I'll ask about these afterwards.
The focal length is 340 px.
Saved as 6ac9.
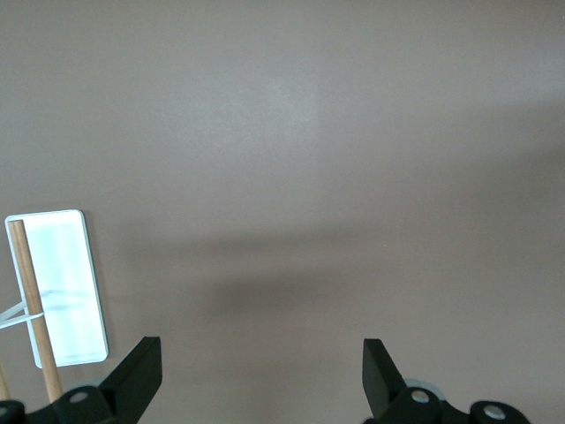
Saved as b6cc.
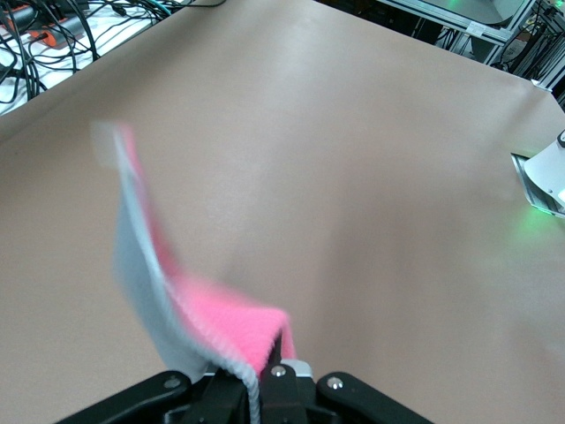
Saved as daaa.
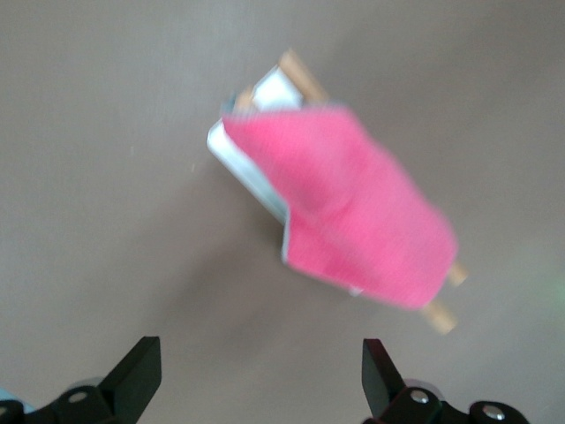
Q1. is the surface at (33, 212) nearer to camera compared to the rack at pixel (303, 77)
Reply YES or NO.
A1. NO

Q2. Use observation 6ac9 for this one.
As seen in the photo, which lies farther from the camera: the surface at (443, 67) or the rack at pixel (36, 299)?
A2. The surface at (443, 67) is the more distant one.

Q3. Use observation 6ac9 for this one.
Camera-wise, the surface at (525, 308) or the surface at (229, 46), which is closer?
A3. The surface at (229, 46) is in front.

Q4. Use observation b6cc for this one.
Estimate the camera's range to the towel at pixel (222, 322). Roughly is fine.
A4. About 6 in from the camera.

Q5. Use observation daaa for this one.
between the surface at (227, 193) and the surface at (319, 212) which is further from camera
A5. My answer is the surface at (227, 193).

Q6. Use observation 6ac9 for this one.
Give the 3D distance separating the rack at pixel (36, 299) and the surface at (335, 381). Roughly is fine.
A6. I'd say 18 in.

